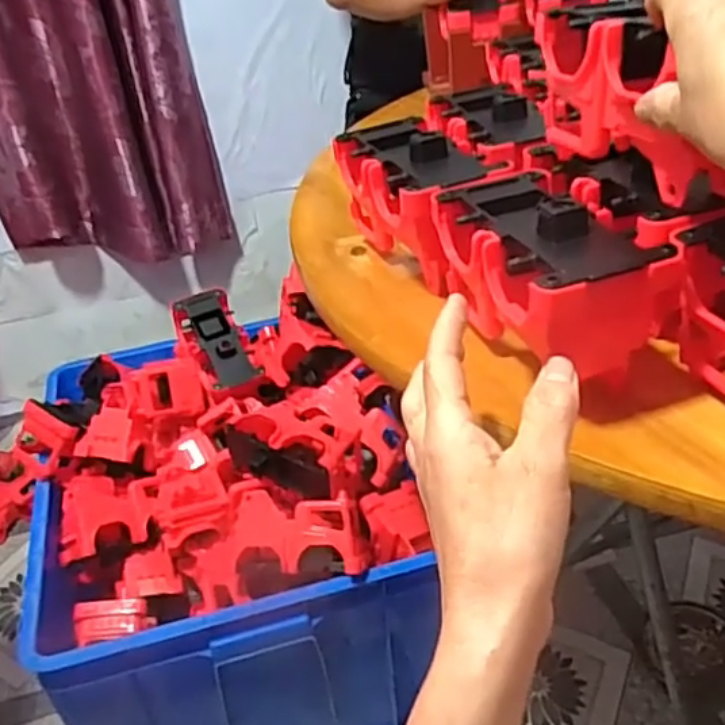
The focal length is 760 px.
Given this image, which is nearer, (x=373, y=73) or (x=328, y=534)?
(x=328, y=534)

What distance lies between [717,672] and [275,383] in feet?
2.398

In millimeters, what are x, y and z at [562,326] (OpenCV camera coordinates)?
(101, -18, 386)

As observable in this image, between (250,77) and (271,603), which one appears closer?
(271,603)

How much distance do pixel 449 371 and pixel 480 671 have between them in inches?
4.87

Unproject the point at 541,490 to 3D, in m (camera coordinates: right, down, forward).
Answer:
(0.067, 0.048, 0.286)

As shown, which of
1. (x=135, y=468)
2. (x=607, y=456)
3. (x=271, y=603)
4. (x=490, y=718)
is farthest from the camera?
(x=135, y=468)

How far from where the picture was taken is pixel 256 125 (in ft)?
4.910

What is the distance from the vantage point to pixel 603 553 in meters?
1.206

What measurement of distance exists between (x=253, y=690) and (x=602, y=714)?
0.465 m

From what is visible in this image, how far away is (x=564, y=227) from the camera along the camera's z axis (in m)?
0.401

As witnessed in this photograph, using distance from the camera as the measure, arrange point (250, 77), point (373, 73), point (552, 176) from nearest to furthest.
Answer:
1. point (552, 176)
2. point (373, 73)
3. point (250, 77)

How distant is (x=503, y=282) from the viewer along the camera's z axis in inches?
16.66

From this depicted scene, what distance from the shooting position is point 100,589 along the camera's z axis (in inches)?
40.14

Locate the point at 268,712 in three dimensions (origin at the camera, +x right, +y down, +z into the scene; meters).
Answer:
(-0.124, 0.462, 1.005)

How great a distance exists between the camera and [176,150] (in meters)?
1.386

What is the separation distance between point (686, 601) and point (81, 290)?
4.102 ft

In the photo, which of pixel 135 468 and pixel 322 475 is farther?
pixel 135 468

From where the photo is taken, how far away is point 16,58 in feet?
4.214

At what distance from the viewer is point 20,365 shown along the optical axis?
5.259ft

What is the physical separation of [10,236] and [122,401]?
24.84 inches

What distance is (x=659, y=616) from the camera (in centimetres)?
87.4

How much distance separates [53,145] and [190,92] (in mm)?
259
